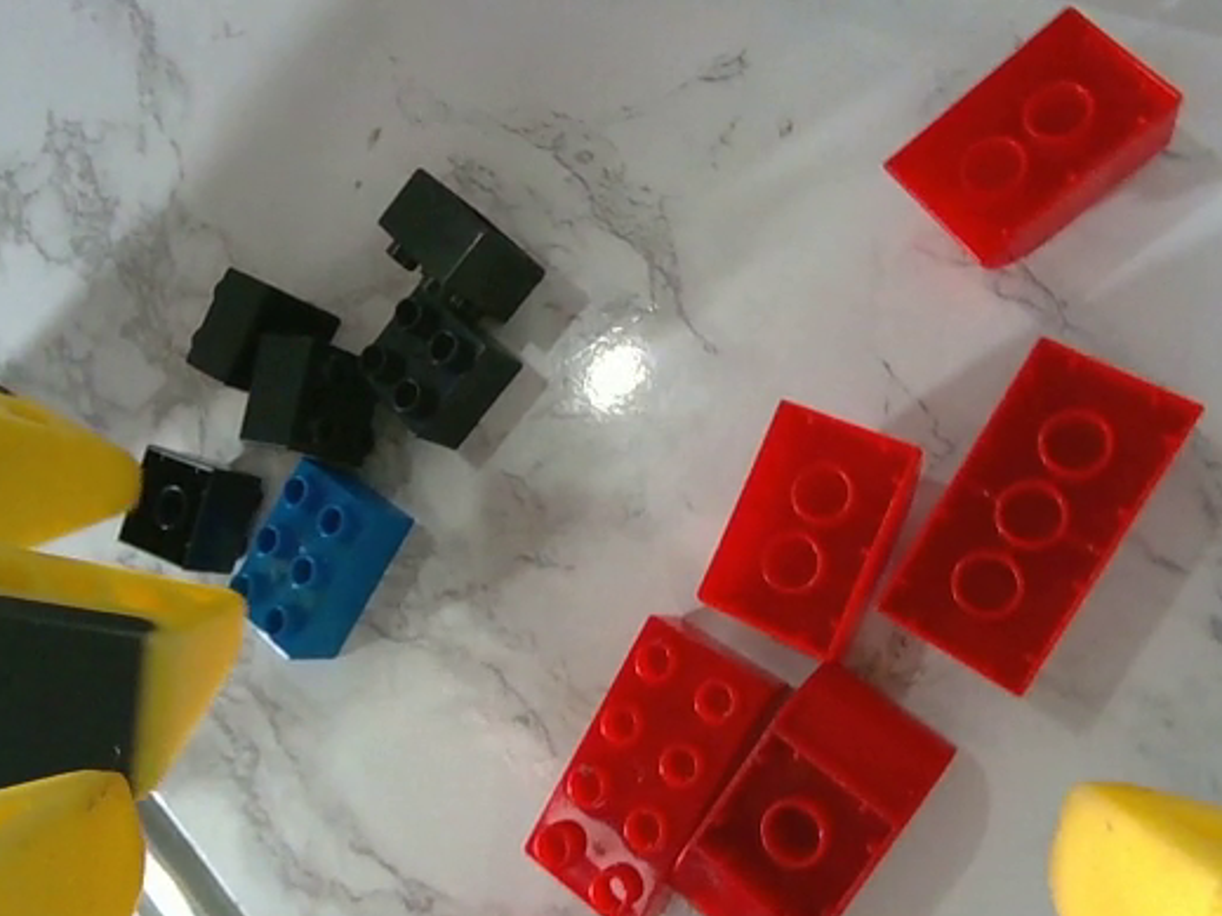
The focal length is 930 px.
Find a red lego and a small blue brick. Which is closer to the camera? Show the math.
Red lego: pixel (1065, 121), depth: about 18.9 cm
Small blue brick: pixel (321, 554), depth: about 25.2 cm
Depths: 18.9 < 25.2
Closer to the camera: red lego
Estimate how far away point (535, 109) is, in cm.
27.2
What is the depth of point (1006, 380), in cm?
20.4
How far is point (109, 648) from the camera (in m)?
0.149
